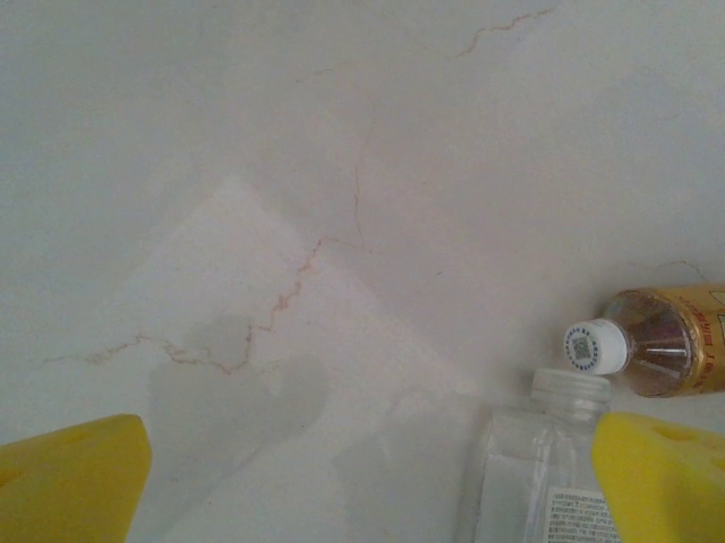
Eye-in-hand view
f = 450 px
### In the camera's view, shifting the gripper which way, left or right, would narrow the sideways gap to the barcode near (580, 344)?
right

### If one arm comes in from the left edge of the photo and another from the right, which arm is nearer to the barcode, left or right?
right

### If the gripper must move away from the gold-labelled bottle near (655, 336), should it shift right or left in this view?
left

